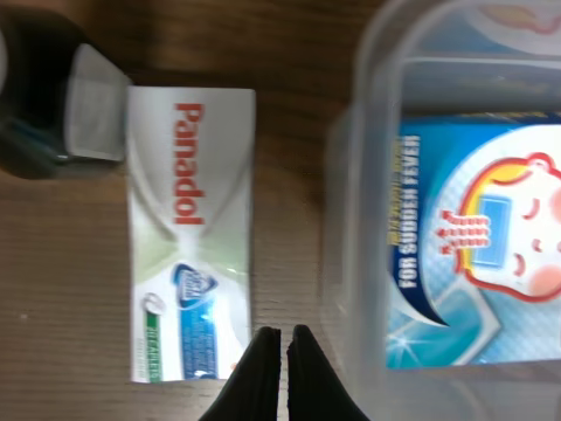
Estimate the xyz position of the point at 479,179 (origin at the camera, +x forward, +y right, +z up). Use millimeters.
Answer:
(148, 77, 12)

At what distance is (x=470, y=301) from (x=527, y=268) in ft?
0.087

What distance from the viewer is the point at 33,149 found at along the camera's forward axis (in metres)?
0.101

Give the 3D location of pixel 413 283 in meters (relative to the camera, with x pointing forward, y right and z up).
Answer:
(0.148, 0.052, -0.028)

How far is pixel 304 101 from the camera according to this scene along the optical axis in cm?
17.3

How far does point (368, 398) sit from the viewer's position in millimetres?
187

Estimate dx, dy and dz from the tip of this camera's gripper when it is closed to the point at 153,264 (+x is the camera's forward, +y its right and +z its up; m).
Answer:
(0.053, -0.048, 0.013)

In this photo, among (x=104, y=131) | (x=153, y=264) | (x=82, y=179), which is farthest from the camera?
(x=82, y=179)

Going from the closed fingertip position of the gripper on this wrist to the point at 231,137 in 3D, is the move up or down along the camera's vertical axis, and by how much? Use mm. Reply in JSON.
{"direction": "up", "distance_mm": 62}

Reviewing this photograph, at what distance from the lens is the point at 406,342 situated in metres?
0.149

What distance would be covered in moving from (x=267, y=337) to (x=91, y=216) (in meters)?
0.122

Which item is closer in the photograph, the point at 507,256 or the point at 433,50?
the point at 507,256

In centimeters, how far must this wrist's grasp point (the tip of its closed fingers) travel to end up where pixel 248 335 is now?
5.8

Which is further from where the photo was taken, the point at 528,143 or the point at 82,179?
the point at 82,179

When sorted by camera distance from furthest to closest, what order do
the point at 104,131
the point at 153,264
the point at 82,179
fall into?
1. the point at 82,179
2. the point at 153,264
3. the point at 104,131

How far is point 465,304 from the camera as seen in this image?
150 mm

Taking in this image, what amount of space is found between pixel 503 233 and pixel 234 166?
0.356ft

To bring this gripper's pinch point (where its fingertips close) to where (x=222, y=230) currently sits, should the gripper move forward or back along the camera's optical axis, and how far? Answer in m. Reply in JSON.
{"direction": "forward", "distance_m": 0.051}

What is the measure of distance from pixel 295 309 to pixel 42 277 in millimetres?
117

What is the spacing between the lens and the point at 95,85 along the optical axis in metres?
0.118

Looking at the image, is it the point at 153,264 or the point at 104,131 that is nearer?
the point at 104,131

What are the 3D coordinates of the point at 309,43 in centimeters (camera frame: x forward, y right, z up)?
(17.2, 1.3, 7.5)

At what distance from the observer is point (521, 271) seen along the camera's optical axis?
0.151m

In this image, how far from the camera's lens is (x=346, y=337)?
0.599 ft

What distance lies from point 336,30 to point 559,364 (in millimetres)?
199

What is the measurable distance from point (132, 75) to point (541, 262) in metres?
0.188

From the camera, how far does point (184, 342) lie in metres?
0.149
